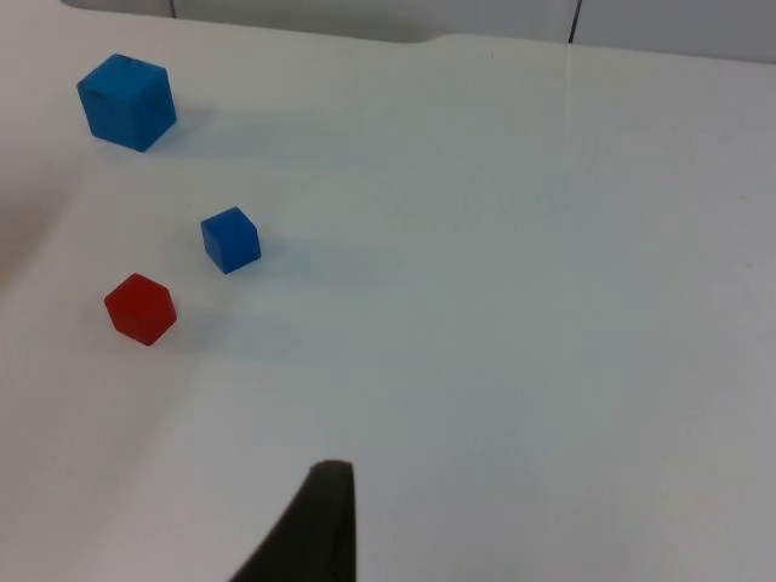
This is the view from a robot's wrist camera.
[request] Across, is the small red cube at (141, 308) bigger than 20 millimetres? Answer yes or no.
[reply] Yes
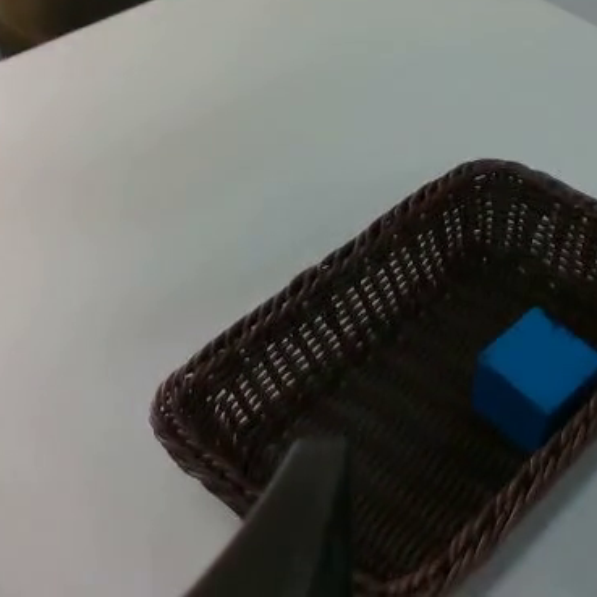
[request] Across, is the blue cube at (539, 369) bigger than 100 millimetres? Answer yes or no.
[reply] No
